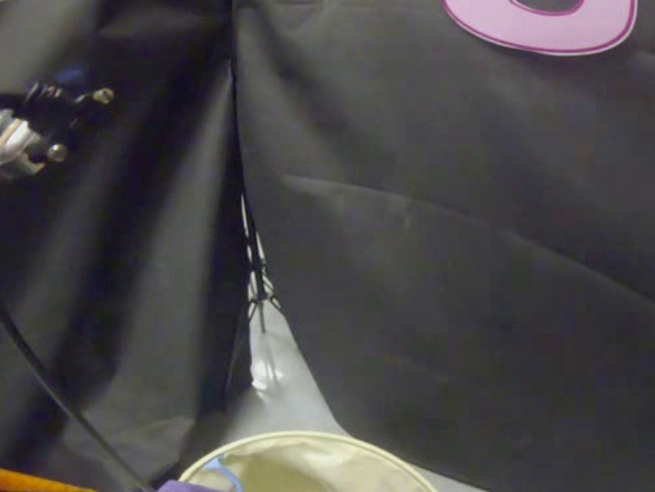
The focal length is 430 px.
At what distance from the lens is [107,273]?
0.710m

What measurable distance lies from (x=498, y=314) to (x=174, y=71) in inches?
26.91

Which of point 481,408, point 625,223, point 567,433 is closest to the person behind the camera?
point 625,223

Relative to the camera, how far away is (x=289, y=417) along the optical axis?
3.344 ft

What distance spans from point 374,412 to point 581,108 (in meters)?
0.758

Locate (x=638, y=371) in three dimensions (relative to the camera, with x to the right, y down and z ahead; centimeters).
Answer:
(43.8, 17.6, 44.9)

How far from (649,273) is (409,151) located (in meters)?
0.369

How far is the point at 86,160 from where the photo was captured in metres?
0.597

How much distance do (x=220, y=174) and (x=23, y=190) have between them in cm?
36.8

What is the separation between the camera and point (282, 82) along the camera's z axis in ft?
2.132

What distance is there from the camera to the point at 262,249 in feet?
2.748

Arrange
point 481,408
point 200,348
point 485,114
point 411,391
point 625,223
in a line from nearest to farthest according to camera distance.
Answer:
point 625,223 < point 485,114 < point 481,408 < point 411,391 < point 200,348

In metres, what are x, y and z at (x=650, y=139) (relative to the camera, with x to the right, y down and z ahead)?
(0.351, -0.164, 0.363)

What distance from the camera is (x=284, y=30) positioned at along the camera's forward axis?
60.9 centimetres

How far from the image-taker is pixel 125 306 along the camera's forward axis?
75.5 cm

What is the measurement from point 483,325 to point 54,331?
0.806 m

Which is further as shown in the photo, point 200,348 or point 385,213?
point 200,348

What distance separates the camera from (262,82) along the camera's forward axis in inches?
26.45

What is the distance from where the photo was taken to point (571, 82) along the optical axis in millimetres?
404

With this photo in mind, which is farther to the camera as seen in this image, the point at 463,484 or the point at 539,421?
the point at 463,484

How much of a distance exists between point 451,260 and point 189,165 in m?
0.486

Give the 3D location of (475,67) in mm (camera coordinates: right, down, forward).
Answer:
(176, -270, 476)

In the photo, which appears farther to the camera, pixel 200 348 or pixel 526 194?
pixel 200 348
